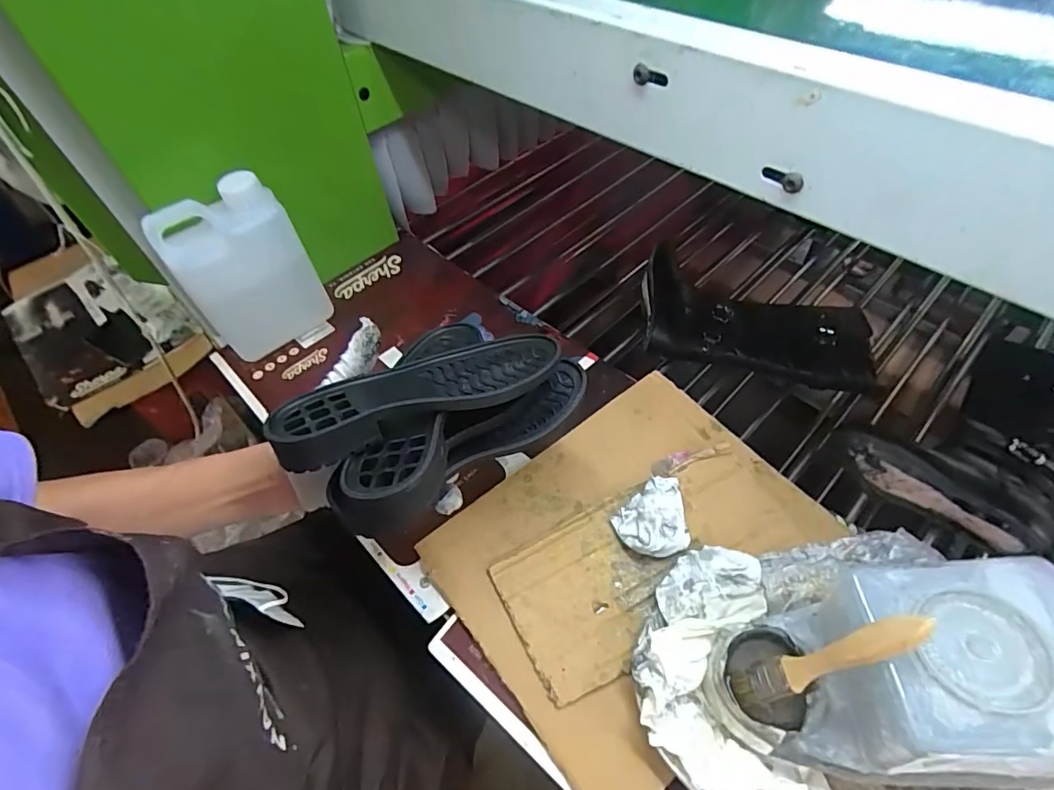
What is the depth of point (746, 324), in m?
0.61
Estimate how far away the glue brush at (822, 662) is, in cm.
30.8
